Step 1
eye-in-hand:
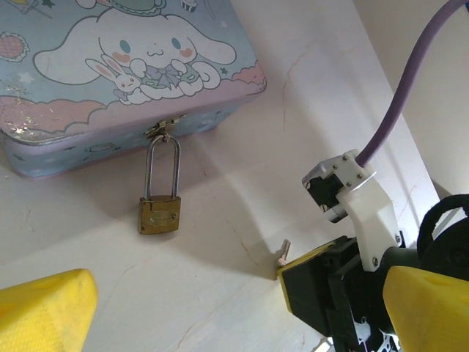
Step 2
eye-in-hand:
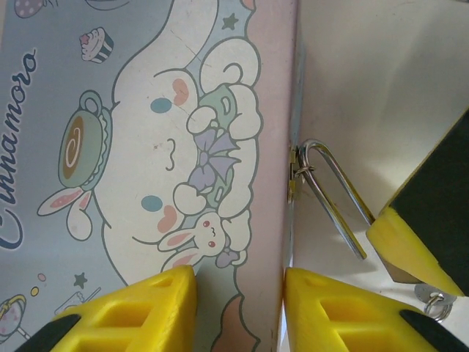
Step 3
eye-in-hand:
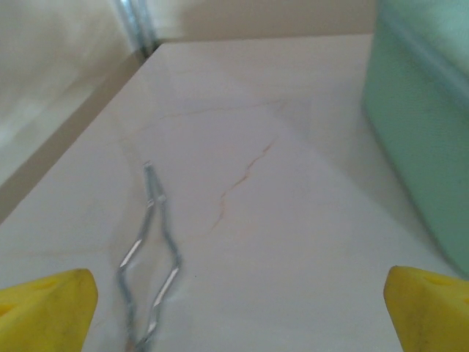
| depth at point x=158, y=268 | 0.189 metres |
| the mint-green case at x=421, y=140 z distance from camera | 0.166 metres |
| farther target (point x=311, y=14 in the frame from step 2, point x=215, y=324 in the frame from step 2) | Point x=311, y=14 in the frame from step 2 |
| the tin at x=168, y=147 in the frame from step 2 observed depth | 0.096 metres |
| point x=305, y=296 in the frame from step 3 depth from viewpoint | 0.163 metres |
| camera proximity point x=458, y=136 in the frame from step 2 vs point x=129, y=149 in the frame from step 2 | Point x=458, y=136 in the frame from step 2 |
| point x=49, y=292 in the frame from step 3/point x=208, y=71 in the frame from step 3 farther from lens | Point x=208, y=71 in the frame from step 3 |
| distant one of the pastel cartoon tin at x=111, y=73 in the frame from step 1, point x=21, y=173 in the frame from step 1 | Point x=21, y=173 in the frame from step 1 |
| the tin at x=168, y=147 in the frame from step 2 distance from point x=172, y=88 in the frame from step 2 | 0.020 metres |
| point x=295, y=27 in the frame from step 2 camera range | 0.086 metres |
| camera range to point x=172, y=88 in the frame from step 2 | 0.097 metres |
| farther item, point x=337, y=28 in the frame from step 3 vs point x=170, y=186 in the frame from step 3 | Point x=337, y=28 in the frame from step 3 |
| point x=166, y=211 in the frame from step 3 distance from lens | 0.220 metres |
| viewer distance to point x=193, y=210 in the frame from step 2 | 0.090 metres |
